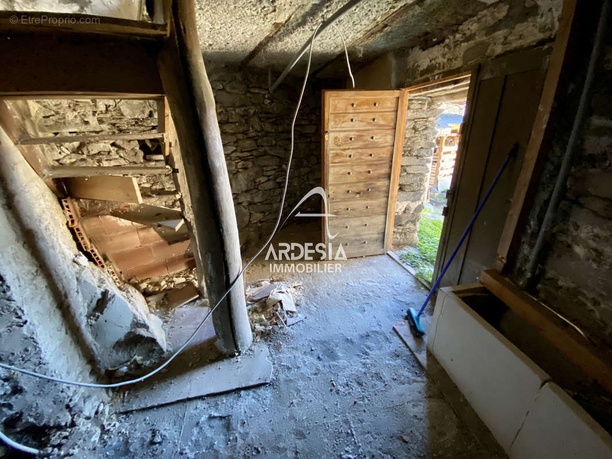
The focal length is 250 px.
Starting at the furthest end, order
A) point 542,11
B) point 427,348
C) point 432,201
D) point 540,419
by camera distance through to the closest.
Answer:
point 432,201 > point 427,348 > point 542,11 > point 540,419

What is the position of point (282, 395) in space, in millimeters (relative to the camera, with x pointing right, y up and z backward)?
(-151, -1078, -1597)

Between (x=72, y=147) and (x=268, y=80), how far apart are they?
2228 millimetres

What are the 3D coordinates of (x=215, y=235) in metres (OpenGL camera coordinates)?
(-0.55, -0.04, -1.49)

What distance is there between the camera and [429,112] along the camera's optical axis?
2.77 meters

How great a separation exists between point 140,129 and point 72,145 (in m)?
0.55

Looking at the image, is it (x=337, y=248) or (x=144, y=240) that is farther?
(x=337, y=248)

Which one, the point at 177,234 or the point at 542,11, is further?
the point at 177,234

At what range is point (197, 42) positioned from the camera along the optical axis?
1.20 meters

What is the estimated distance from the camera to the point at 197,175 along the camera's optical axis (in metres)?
1.35

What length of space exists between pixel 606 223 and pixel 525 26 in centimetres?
118

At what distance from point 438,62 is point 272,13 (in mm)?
1387

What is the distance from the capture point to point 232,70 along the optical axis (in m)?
2.96

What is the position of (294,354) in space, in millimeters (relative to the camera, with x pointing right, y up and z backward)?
(-86, -959, -1877)

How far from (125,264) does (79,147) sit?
1119 mm

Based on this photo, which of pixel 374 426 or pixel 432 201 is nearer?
pixel 374 426

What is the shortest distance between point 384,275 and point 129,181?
2505 mm

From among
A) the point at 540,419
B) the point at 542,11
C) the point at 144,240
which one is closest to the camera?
the point at 540,419

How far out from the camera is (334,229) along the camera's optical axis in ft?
9.62

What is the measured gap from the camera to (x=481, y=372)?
1328 millimetres

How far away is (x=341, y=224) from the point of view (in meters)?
2.91

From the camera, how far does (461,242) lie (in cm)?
185

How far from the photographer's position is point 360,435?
137cm
